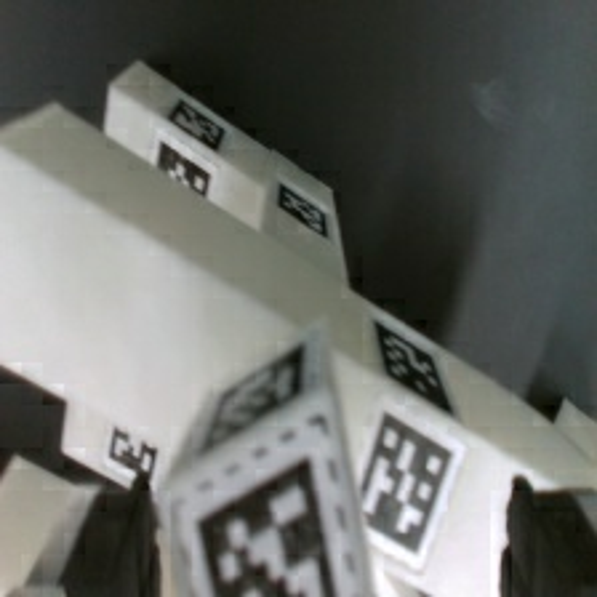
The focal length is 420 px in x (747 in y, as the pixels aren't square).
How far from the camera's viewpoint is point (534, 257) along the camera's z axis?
208 millimetres

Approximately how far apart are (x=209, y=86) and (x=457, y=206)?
0.119m

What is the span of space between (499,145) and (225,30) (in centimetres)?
12.8

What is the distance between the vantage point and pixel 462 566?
0.120m

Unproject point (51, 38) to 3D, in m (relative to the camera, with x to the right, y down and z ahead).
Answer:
(-0.107, -0.061, 0.180)

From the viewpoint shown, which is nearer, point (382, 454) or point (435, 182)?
point (382, 454)

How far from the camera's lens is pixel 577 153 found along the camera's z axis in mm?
198

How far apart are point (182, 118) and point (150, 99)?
0.040 feet

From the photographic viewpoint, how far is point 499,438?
0.118m

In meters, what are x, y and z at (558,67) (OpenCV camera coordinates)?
(0.115, -0.057, 0.190)

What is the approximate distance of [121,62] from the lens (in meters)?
0.183

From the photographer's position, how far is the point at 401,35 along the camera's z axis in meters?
0.185

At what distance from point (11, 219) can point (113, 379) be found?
0.029 meters

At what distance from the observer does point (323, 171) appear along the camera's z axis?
19.6 cm

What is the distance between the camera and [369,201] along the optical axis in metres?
0.199

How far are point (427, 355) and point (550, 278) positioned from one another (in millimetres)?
118

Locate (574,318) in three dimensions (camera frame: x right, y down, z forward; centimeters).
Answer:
(13.8, 0.7, 21.5)

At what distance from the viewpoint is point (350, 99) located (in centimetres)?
18.9

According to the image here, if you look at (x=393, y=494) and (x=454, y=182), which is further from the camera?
(x=454, y=182)

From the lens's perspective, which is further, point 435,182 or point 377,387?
point 435,182

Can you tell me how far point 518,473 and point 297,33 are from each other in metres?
0.129
